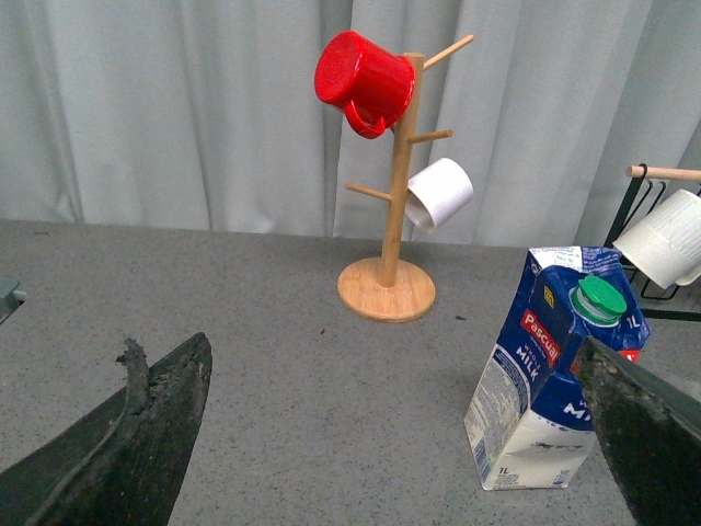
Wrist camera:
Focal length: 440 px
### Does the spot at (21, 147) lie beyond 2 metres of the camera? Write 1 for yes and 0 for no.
0

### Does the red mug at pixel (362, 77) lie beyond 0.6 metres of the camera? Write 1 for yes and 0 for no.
0

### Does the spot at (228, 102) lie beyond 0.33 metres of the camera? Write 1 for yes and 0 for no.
1

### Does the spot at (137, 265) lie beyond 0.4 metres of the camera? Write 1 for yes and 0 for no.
1

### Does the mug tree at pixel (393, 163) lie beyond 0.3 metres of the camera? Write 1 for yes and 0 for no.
1

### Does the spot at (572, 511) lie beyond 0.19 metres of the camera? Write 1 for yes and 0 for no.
1

